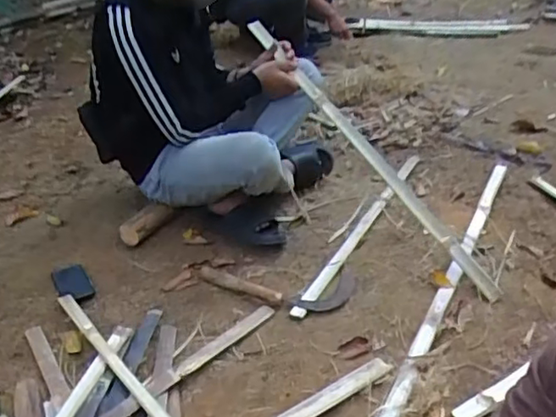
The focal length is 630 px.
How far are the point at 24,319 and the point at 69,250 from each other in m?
0.249

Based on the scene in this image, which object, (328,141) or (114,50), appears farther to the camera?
(328,141)

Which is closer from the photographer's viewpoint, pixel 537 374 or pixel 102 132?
pixel 537 374

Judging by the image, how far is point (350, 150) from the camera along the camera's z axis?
206.7 cm

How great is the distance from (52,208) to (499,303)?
119.7 cm

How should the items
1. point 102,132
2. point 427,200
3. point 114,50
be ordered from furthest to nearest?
point 427,200, point 102,132, point 114,50

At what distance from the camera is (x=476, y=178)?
6.304 feet

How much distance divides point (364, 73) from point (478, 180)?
29.51 inches

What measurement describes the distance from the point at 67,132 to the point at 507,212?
147.8 centimetres

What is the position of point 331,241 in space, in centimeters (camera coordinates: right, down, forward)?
(13.2, 8.1, 155.0)

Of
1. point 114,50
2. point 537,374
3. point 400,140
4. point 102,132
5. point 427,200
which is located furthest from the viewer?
point 400,140

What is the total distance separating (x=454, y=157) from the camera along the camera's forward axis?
2.038m

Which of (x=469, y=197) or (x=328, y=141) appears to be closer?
(x=469, y=197)

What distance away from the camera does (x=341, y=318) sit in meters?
1.282

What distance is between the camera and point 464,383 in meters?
1.181

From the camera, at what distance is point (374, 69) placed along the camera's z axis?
2.501 metres

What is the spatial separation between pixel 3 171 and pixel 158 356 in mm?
1063

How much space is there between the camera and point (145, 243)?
1.545 m

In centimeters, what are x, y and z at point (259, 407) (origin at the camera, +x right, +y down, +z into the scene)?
(-3.3, 35.5, 110.2)

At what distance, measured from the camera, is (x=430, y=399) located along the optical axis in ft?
3.713

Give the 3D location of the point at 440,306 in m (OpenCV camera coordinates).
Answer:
(0.346, 0.209, 1.343)

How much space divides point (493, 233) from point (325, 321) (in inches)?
24.33

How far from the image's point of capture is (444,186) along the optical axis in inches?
74.04
